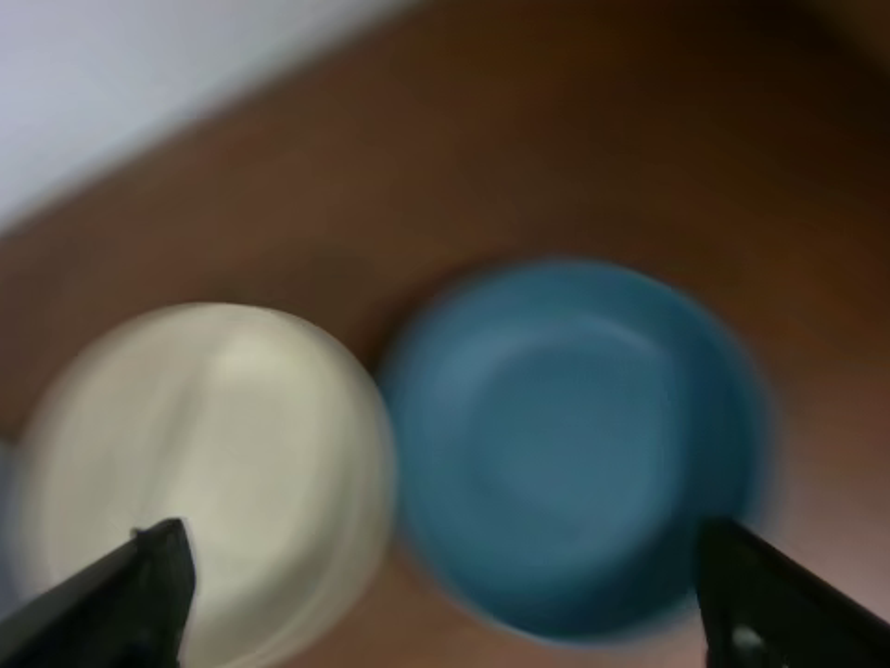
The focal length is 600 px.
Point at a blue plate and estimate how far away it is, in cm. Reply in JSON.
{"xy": [572, 388], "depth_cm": 36.5}
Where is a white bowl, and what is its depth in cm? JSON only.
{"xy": [214, 423], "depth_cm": 38.7}
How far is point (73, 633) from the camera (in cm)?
6.8
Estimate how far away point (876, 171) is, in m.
0.393
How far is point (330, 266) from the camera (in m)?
0.417
